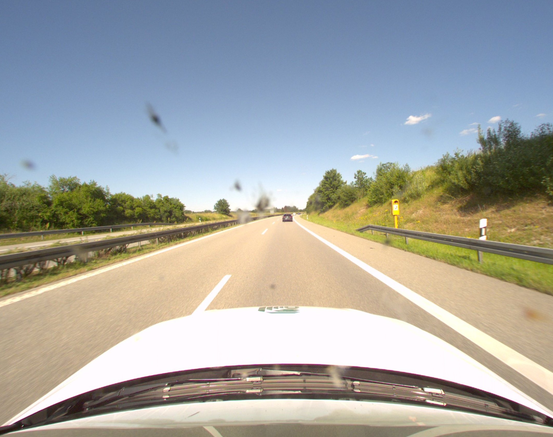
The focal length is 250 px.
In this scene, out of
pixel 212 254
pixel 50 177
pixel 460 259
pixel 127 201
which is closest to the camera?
pixel 460 259

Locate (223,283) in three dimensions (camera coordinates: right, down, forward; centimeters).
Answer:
(-116, 140, 552)

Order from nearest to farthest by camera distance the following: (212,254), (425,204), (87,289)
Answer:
(87,289)
(212,254)
(425,204)

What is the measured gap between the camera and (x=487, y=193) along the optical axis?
14.3 m

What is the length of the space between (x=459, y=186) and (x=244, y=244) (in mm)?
14964

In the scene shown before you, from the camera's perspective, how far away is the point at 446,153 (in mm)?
19851

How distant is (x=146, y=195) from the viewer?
48025mm

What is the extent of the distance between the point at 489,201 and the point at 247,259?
13.8 metres

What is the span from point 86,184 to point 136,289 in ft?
107

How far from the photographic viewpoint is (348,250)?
10043mm

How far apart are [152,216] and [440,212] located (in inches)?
1729

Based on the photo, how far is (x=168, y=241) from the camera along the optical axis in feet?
47.5

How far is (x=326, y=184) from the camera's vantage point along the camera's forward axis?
61561 millimetres

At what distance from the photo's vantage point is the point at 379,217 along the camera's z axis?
25181mm

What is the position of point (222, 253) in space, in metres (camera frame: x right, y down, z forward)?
(-2.10, 1.33, 9.77)

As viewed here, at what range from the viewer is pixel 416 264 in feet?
23.5

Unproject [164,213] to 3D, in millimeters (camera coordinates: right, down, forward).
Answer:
(-21605, -989, 48107)

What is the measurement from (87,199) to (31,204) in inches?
310

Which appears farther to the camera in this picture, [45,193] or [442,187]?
[45,193]

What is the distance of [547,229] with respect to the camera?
9286 millimetres

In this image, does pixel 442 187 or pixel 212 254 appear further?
pixel 442 187

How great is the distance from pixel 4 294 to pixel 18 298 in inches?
24.5
